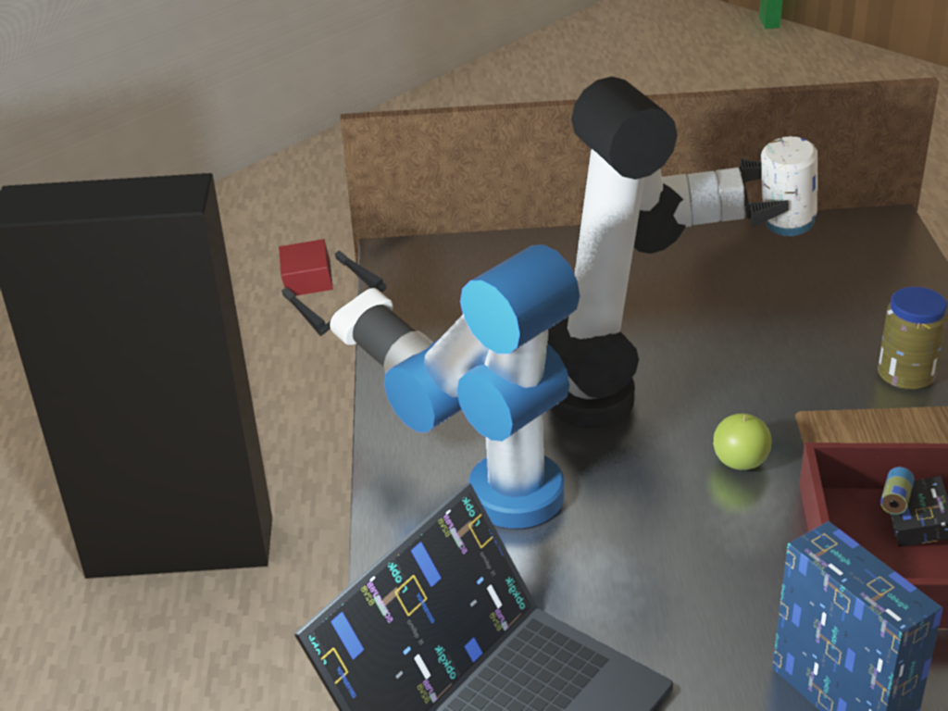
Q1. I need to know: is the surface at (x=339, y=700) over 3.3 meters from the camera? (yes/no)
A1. No

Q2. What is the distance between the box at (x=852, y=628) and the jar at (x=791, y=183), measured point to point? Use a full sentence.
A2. A straight line from the box at (x=852, y=628) to the jar at (x=791, y=183) would be 0.70 meters long.

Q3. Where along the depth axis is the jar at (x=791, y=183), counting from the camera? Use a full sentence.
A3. The jar at (x=791, y=183) appears at a camera distance of 1.94 meters.

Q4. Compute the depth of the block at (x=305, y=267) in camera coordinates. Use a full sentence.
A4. The block at (x=305, y=267) appears at a camera distance of 2.00 meters.

